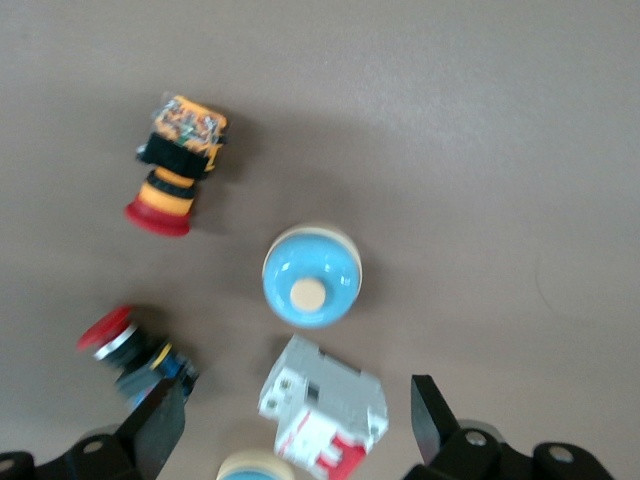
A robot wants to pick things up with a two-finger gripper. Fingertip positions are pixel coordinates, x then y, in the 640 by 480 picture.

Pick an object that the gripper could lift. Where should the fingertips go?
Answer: [[249, 260], [376, 284]]

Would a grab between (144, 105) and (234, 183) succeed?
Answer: Yes

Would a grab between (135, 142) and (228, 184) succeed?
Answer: Yes

